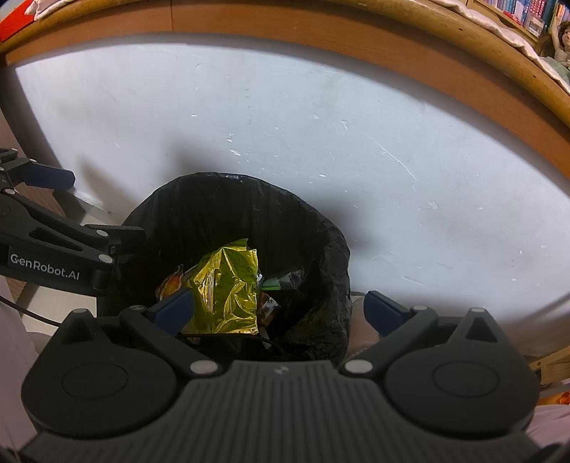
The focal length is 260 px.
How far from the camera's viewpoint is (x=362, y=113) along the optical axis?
0.207 m

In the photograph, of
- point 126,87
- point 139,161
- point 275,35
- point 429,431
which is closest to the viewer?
point 429,431

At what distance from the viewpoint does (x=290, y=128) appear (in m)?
0.249

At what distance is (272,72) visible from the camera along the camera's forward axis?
0.203m

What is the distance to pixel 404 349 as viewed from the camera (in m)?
0.064

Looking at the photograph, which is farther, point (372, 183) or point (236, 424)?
point (372, 183)

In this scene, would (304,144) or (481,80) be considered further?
(304,144)

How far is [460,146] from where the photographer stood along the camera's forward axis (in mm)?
188

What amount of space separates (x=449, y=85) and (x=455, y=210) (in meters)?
0.156

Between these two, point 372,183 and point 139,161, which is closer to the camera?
point 372,183

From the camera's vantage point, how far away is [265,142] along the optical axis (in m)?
0.275

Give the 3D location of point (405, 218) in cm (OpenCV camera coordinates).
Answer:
(14.6, -1.1, 28.6)

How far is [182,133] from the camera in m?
0.306

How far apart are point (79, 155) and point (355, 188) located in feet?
1.903

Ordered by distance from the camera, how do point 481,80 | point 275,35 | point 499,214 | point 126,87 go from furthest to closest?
point 126,87 → point 499,214 → point 275,35 → point 481,80

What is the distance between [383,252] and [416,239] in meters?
0.057

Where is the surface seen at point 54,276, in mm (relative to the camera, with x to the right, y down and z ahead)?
(-133, 29, 113)

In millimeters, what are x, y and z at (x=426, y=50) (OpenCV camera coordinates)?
(93, -113, 123)

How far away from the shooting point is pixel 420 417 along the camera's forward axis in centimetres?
3.6

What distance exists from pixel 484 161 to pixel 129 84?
399mm

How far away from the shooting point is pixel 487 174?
19.5cm

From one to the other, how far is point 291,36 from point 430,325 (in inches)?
7.50

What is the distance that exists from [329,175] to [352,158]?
37 millimetres
